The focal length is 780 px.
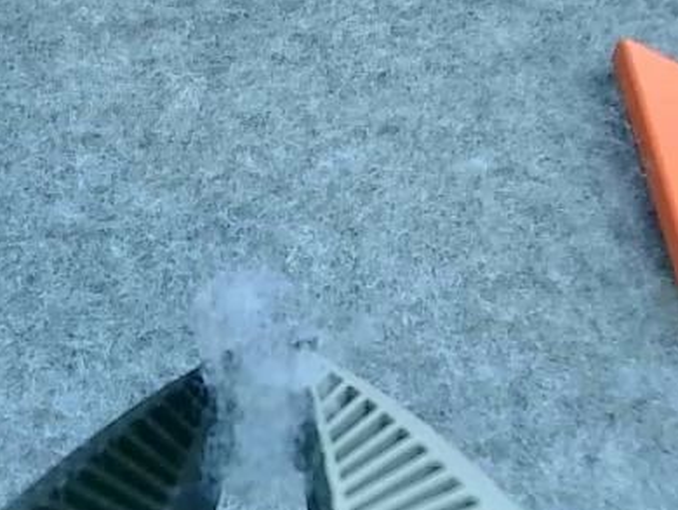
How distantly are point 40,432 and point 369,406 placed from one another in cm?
8.7

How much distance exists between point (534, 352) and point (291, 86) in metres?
0.07

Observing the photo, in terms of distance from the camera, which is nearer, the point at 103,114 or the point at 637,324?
the point at 637,324

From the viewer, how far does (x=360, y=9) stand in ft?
0.57

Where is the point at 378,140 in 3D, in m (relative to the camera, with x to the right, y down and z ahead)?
(0.008, -0.024, 0.168)

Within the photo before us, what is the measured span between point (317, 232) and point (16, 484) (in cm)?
8.5

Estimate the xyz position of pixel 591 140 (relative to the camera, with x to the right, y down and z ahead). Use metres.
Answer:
(0.050, -0.023, 0.163)

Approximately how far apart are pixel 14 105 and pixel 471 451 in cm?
12.8

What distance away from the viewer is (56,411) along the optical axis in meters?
0.17

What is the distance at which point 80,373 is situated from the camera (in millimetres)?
167

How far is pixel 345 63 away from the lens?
0.17 metres

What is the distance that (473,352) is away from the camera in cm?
15.8

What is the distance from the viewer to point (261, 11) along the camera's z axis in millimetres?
176

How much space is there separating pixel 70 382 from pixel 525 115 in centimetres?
11.2

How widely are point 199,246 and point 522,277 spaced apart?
0.07m

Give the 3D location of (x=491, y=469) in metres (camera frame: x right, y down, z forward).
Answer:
(0.029, 0.041, 0.154)

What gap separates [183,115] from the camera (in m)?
0.17

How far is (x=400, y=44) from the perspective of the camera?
6.72 inches

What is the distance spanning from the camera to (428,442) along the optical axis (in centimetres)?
10.3
